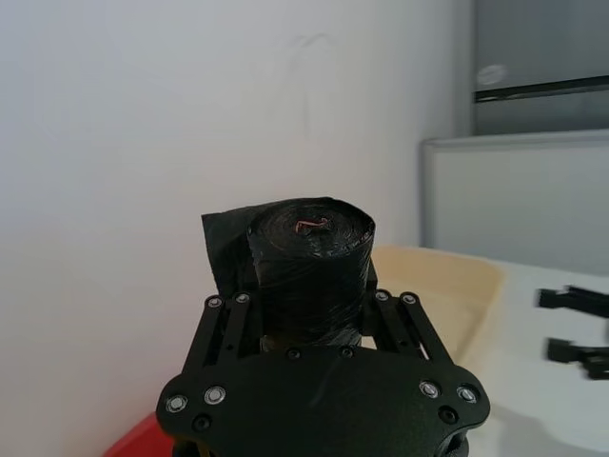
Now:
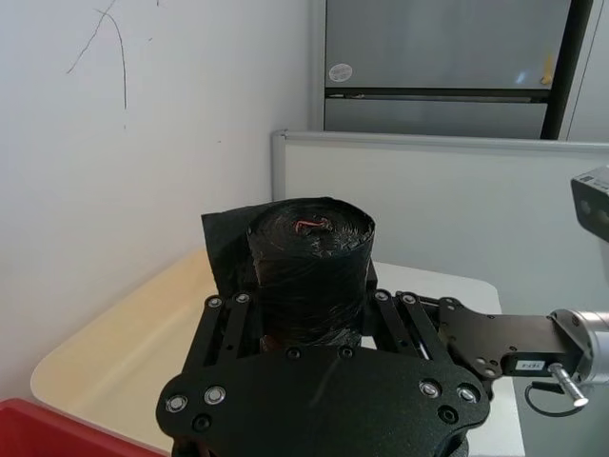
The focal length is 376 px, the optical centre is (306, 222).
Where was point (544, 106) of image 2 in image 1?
out of view
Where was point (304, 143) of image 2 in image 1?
[455, 149]
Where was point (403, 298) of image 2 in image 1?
on the gripper
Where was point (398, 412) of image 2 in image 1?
on the gripper
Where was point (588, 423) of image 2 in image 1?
out of view
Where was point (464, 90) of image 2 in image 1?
out of view
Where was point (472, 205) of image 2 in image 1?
out of view
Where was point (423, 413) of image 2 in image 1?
on the gripper
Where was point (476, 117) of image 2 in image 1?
out of view
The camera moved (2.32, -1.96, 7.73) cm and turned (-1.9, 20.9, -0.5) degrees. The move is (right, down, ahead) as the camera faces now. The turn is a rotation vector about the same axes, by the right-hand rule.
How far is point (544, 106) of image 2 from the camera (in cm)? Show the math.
Same point in image 1: out of view, so can't triangulate
Depth ≈ 108.4 cm
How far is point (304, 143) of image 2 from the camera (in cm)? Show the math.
Same point in image 1: (455, 149)
Lens distortion: small
Corrected for the turn = (455, 149) rotated by (1.9, -20.9, 0.5) degrees = (312, 142)
Disparity in x = 312 - 304 = 8 px, too small to triangulate
Depth ≈ 90.6 cm
